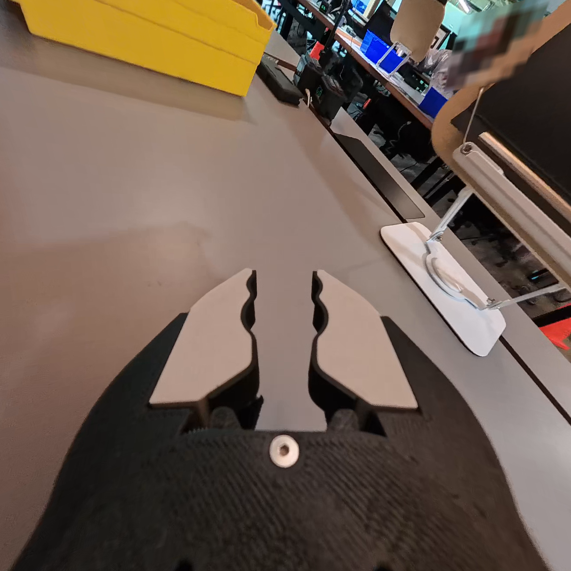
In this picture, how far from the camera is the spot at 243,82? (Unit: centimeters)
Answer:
Approx. 38.8 centimetres.
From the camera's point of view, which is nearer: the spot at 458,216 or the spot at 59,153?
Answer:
The spot at 59,153.
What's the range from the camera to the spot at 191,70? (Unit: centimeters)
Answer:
Approx. 34.4 centimetres.
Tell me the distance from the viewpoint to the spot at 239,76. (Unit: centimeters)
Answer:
Approx. 37.8 centimetres.
